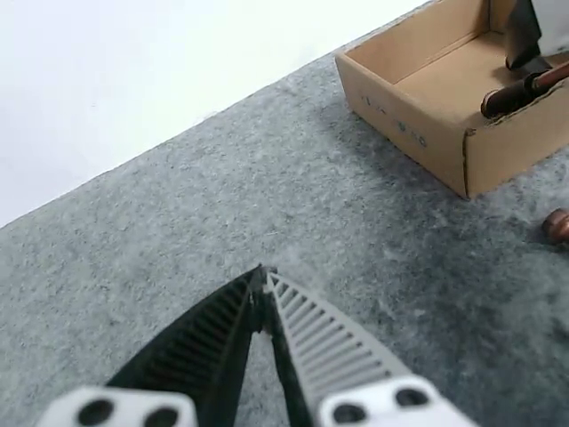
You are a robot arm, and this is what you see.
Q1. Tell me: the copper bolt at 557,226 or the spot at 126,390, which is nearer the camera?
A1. spot at 126,390

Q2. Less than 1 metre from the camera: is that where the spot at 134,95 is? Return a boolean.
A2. true

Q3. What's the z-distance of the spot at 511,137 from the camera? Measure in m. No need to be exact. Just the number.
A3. 0.22

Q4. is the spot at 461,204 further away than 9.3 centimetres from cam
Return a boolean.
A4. true

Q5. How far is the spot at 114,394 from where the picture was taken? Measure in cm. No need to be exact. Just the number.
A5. 7

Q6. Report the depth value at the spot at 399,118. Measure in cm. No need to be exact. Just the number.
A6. 27

